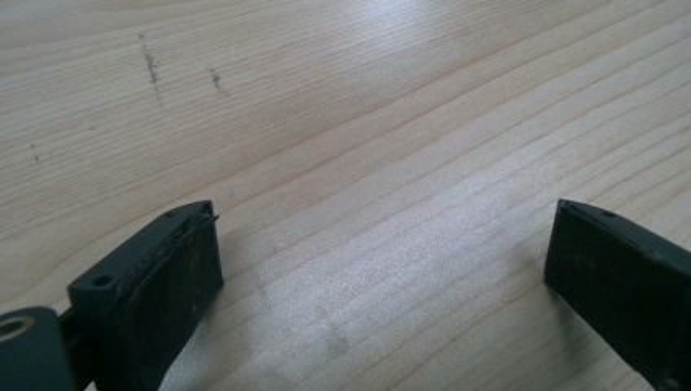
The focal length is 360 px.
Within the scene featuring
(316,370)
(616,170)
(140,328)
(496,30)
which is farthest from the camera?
(496,30)

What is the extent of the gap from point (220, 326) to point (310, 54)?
101 mm

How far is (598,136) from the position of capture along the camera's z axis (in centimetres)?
11.8

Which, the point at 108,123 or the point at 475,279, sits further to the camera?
the point at 108,123

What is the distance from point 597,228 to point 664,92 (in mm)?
95

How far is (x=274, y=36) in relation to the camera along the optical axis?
141 millimetres

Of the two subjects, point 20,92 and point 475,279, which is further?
point 20,92

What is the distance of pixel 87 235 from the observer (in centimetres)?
10.4

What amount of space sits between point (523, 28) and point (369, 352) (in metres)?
0.137

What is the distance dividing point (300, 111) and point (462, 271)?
7.4 cm

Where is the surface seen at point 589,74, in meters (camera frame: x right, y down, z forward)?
(0.091, -0.045, 0.131)

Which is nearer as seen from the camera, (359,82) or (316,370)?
(316,370)

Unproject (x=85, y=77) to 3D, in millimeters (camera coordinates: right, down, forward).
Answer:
(-99, -45, 133)

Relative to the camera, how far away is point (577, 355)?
8.8cm

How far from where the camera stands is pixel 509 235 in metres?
0.102

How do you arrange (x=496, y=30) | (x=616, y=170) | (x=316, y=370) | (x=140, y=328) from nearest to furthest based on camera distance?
(x=140, y=328) → (x=316, y=370) → (x=616, y=170) → (x=496, y=30)

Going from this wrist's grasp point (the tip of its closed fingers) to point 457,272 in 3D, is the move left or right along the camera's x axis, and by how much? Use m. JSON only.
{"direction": "right", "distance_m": 0.021}

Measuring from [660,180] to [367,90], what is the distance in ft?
0.322

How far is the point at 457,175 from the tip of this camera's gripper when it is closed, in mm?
29

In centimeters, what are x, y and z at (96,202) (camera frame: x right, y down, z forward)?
(-7.7, 0.2, 10.9)

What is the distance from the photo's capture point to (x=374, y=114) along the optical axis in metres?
0.123

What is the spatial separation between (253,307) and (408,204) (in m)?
0.053

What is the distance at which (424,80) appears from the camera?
130 mm

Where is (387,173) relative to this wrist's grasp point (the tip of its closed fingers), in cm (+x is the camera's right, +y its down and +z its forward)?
(0.3, -1.5, -0.1)

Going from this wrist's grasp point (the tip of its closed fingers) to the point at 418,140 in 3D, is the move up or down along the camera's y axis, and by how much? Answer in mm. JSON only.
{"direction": "up", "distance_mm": 26}

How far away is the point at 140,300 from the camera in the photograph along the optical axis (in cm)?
6.0

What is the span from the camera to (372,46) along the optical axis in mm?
138
